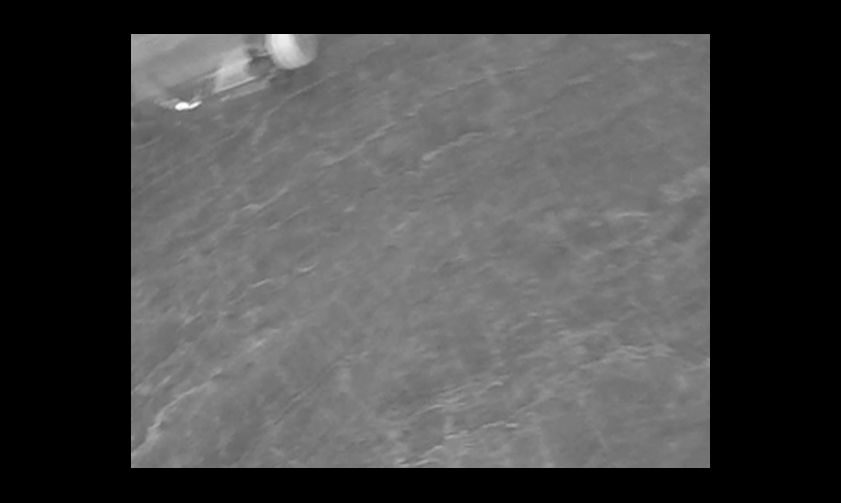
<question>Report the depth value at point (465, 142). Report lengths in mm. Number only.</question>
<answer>404</answer>
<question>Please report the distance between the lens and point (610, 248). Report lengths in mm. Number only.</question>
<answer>342</answer>
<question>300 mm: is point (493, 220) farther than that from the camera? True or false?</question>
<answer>true</answer>
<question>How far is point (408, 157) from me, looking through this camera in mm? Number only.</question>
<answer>418</answer>
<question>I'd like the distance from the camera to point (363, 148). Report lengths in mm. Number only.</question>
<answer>436</answer>
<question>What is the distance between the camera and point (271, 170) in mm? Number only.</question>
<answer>463</answer>
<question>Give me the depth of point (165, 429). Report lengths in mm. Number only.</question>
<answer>407</answer>
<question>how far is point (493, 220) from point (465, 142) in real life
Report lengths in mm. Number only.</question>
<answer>55</answer>
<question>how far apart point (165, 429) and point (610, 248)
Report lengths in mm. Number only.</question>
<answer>260</answer>
